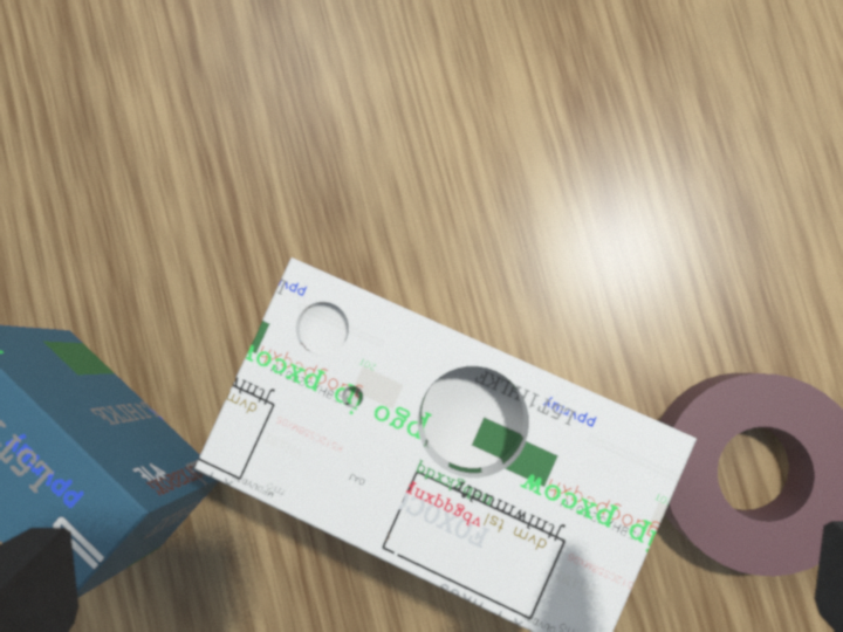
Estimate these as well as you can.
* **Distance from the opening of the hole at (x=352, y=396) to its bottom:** 0.7 centimetres
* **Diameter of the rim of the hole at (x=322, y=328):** 1.5 centimetres
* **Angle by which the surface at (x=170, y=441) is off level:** 90 deg
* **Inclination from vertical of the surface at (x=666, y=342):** 90 deg
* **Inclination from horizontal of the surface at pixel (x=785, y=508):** 90 deg
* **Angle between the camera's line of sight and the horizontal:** 85 deg
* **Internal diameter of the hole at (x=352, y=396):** 0.6 centimetres
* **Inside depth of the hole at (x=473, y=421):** 1.8 centimetres
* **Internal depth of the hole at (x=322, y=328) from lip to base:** 0.5 centimetres
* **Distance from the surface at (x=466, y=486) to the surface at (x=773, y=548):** 11.9 centimetres
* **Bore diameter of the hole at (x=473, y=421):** 3.1 centimetres
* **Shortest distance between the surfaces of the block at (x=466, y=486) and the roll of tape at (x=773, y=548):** 0.9 centimetres
